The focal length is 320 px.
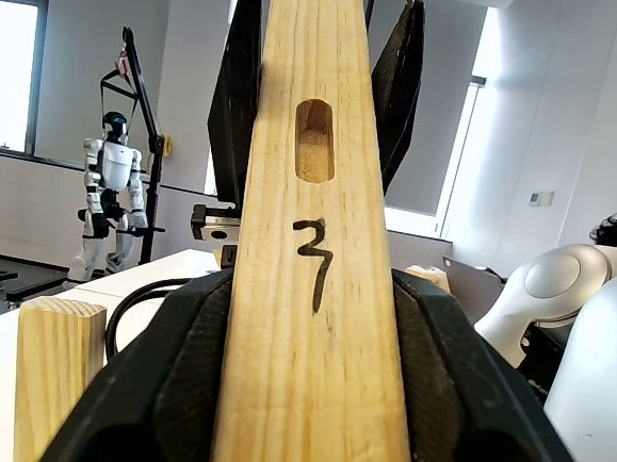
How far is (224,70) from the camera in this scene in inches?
4.02

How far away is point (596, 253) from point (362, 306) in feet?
0.78

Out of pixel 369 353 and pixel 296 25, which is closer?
pixel 369 353

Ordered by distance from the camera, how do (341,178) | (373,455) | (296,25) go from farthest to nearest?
(296,25)
(341,178)
(373,455)

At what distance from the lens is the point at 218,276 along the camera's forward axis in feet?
0.28

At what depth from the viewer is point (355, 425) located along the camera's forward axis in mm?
63

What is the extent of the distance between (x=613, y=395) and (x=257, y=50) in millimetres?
196

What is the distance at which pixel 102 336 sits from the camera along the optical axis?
0.19 m

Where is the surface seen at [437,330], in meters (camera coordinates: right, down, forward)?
(0.025, 0.020, 0.062)

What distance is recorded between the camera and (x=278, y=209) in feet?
0.29

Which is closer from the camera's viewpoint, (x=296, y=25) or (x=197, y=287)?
(x=197, y=287)

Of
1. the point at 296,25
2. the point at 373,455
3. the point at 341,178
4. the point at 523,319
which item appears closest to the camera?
the point at 373,455

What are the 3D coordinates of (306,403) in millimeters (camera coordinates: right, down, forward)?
(0, 36, 65)

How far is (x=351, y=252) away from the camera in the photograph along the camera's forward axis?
8.3 centimetres

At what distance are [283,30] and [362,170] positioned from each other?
0.07 metres

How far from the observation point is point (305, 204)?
9.1 centimetres

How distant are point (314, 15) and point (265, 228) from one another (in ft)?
0.33

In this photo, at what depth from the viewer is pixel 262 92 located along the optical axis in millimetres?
111

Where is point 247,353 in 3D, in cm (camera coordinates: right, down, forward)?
(-1.3, 2.7, 6.9)

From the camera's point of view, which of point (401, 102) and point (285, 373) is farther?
point (401, 102)

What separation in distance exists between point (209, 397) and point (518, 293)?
0.26 meters

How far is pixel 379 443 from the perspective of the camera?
6.2cm

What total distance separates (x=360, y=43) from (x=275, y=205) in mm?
80
